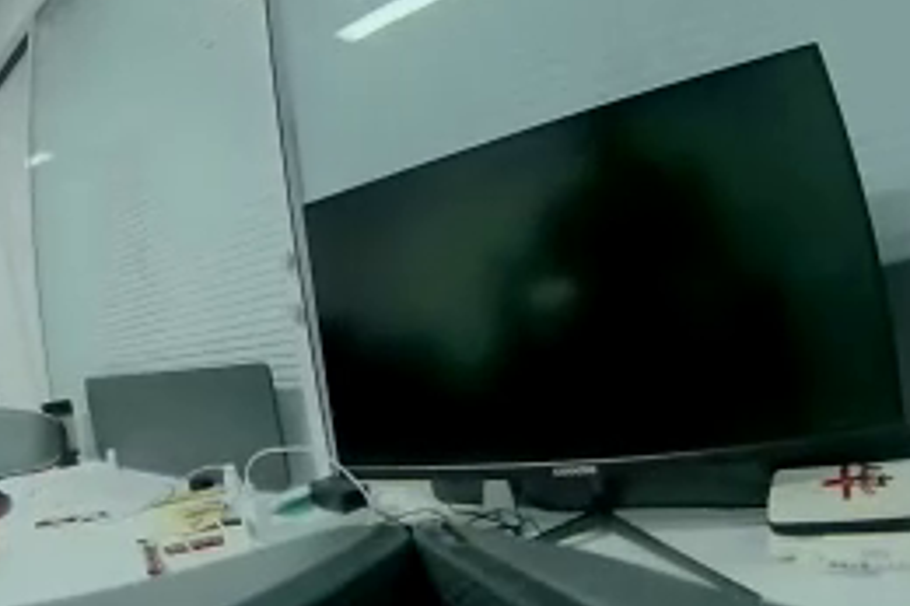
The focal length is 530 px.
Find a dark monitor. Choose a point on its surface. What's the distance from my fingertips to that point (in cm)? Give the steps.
Where the fingertips would meet: pixel (376, 515), depth: about 10.7 cm
Dark monitor: pixel (652, 274), depth: about 47.1 cm
Ahead = object depth - fingertip depth = 47.1 - 10.7 = 36.4 cm
Right of the fingertips: about 23.6 cm
Down from the fingertips: about -4.5 cm
Distance = sqrt(ahead^2 + right^2 + down^2) = sqrt(36.4^2 + 23.6^2 + (-4.5)^2) = 43.6 cm
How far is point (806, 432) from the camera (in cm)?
39.3
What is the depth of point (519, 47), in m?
0.702
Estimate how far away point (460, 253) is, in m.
0.576
